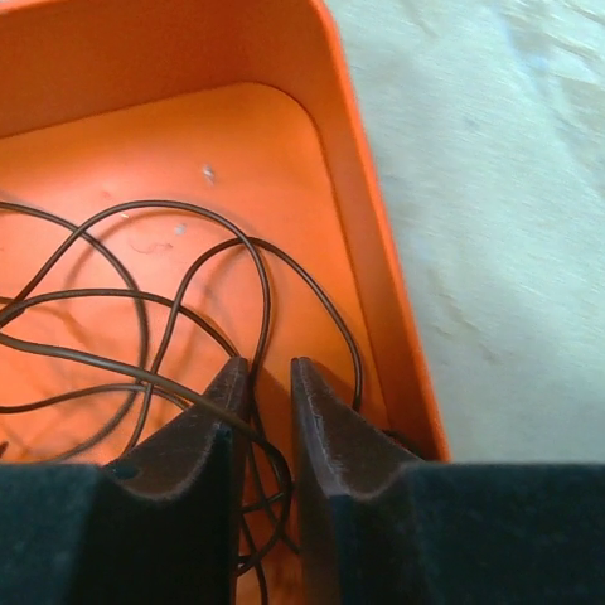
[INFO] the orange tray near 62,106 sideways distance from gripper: left 57 millimetres
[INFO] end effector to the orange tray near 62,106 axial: 57 millimetres
